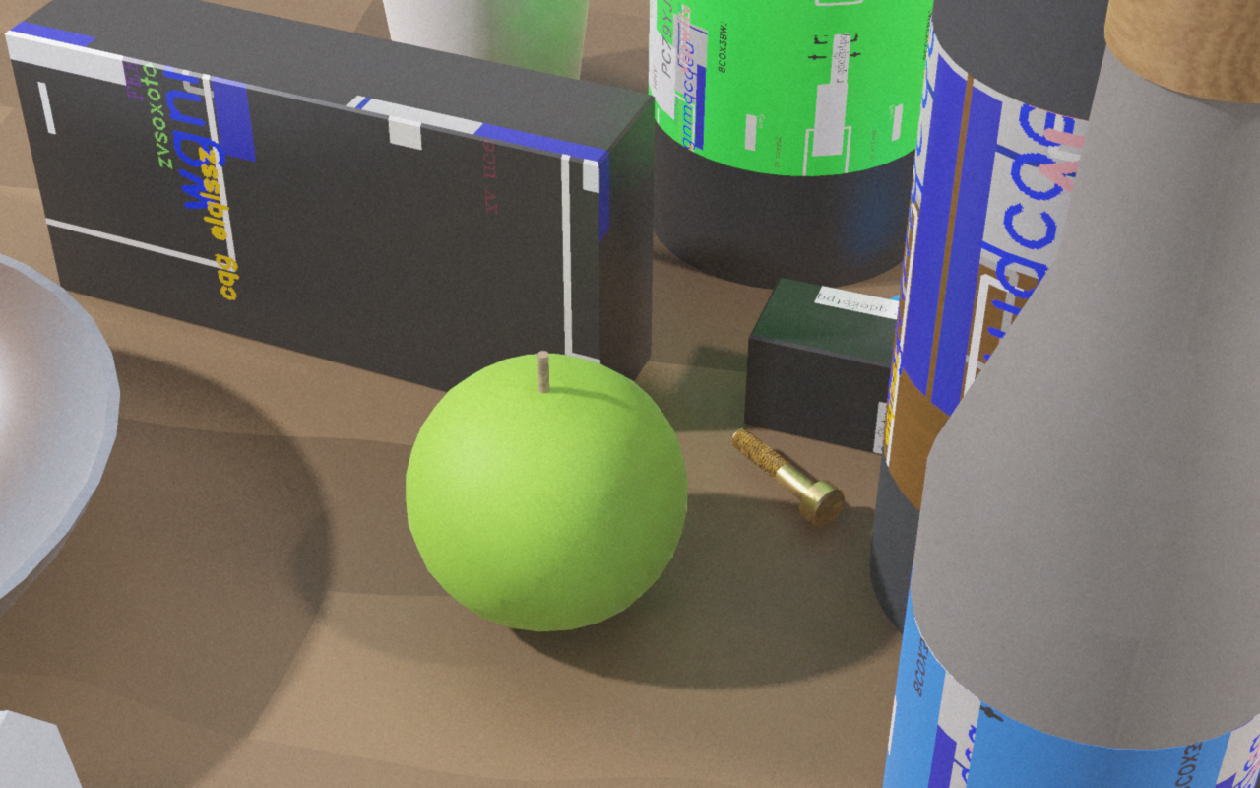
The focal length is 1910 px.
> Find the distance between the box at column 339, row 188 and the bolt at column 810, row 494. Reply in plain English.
My estimate is 14.6 cm.
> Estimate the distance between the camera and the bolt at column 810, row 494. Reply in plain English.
Roughly 48.1 cm from the viewpoint.
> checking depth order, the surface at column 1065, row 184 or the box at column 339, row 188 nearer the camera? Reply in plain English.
The surface at column 1065, row 184 is nearer.
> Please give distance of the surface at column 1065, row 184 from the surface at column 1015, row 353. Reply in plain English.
I'd say 10.1 cm.
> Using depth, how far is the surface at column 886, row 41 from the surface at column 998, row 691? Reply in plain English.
The distance is about 27.8 cm.
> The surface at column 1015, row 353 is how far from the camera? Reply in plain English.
Maybe 27.1 cm.
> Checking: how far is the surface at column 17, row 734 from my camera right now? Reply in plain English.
I'd say 22.2 cm.
